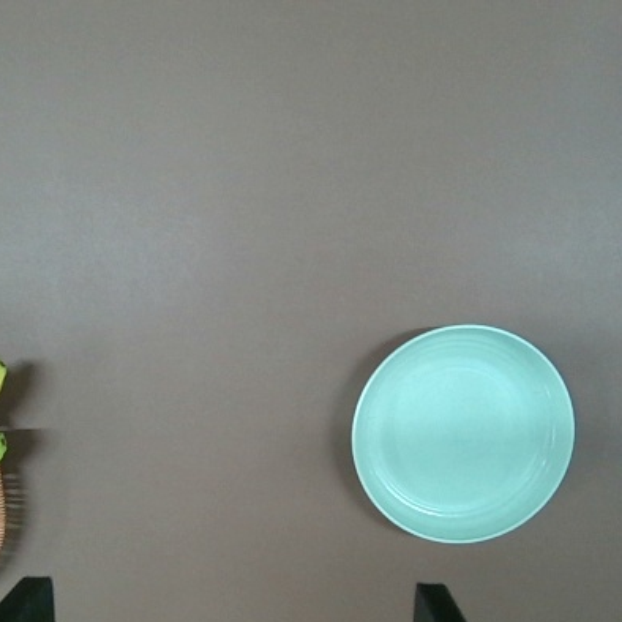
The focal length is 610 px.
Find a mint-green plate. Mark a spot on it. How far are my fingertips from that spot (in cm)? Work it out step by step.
Where the fingertips would meet: at (234, 617), depth ≈ 16.4 cm
Mint-green plate: at (463, 422), depth ≈ 56.0 cm
Forward = object depth - fingertip depth = 56.0 - 16.4 = 39.6 cm
Right of the fingertips ≈ 18.4 cm
Down from the fingertips ≈ -2.9 cm
Distance = sqrt(forward^2 + right^2 + down^2) = sqrt(39.6^2 + 18.4^2 + (-2.9)^2) = 43.8 cm
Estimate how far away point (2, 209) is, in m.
0.534
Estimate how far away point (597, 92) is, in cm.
52.4
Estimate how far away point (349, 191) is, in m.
0.535
